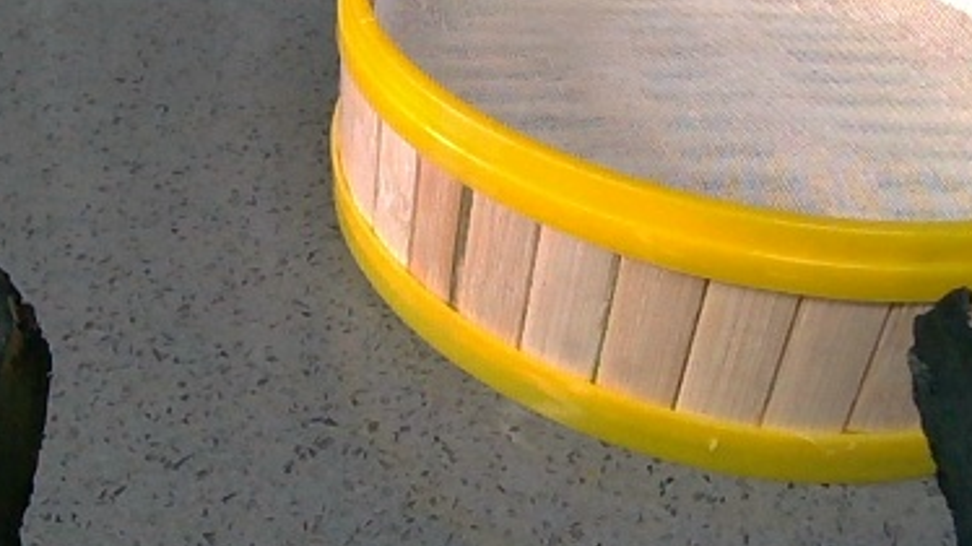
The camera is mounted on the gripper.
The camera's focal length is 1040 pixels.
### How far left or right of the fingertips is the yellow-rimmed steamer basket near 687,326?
Something like 2.1 inches right.

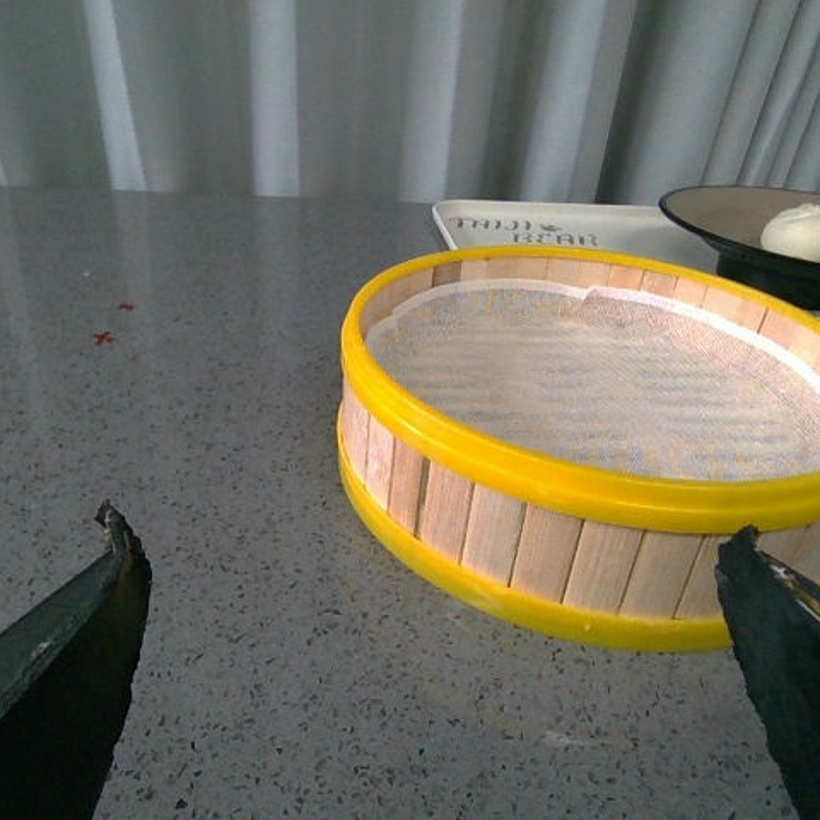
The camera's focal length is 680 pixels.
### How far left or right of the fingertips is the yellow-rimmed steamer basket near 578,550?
Something like 2.2 inches right.

